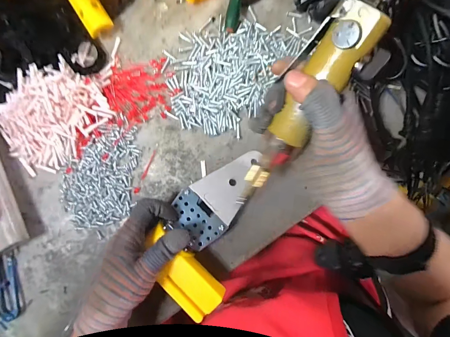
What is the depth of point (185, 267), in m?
0.308
